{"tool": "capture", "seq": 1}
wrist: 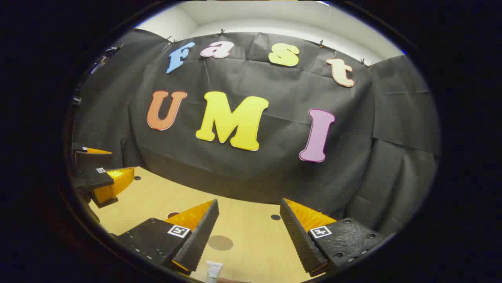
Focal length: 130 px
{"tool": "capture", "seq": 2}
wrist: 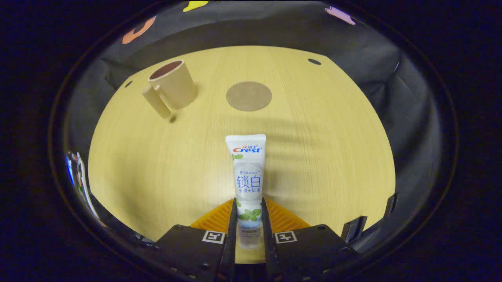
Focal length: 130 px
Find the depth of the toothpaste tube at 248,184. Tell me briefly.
Looks like 120 mm.

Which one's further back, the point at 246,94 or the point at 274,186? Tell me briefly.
It's the point at 246,94.

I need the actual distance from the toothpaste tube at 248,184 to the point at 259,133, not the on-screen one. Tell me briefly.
Just about 108 mm.

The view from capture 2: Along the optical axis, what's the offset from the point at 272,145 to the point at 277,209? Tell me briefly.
Depth difference is -85 mm.

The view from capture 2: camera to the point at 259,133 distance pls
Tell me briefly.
Roughly 204 mm.

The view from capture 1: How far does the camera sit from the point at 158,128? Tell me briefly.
Close to 641 mm.

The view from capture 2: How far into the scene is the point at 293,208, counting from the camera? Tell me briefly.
It's about 158 mm away.

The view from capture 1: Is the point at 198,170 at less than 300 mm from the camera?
nope

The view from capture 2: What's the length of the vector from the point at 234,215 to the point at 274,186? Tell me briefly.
My estimate is 85 mm.

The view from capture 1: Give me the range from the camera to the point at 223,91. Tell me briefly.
Roughly 630 mm from the viewpoint.

